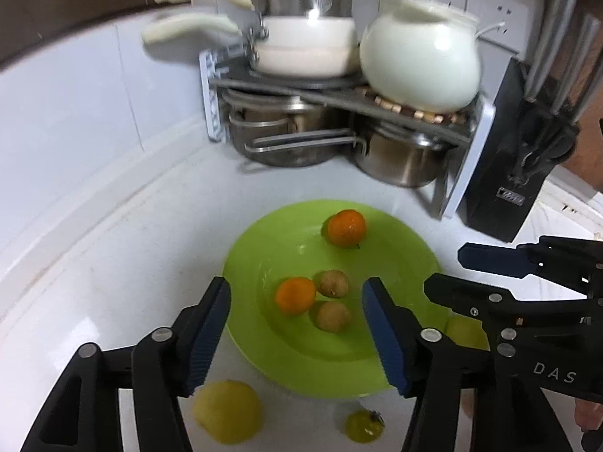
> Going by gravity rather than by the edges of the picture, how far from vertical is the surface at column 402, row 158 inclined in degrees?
4
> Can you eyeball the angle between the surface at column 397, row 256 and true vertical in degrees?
68
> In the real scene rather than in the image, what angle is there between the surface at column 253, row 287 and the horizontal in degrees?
22
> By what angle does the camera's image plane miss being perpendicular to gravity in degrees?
44
